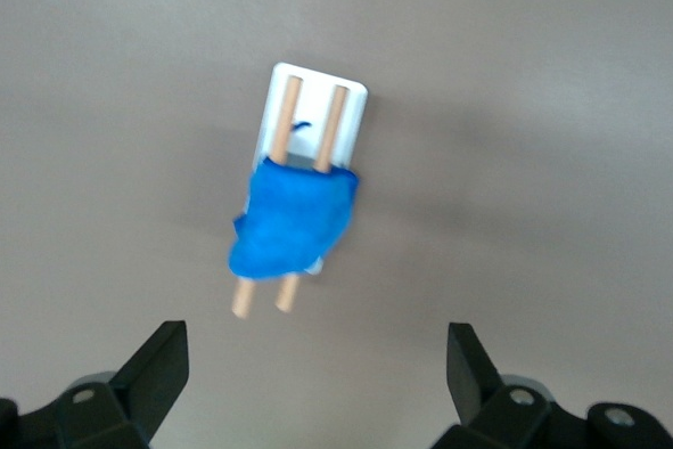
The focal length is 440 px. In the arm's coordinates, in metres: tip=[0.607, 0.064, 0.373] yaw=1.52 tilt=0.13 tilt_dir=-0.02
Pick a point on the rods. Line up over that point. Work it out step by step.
Rods: pixel (334, 127)
Where the gripper would land: (333, 185)
Offset right in the image ≈ 0.002 m
Offset up in the image ≈ 0.058 m
Image right, in the arm's axes = (cos(yaw), sin(yaw)) = (cos(1.52), sin(1.52)) = (0.051, 0.999)
Image up, in the arm's axes = (-sin(yaw), cos(yaw)) = (-0.999, 0.051)
Move = offset right * image right + offset up * image up = 0.002 * (0.051, 0.999) + 0.058 * (-0.999, 0.051) = (-0.058, 0.005) m
Target = tip + move = (0.607, 0.064) + (-0.058, 0.005) = (0.549, 0.069) m
Length of the move = sqrt((-0.058)^2 + 0.005^2) = 0.058 m
Lined up before moving (within 0.02 m)? 0.058 >= 0.02, so no
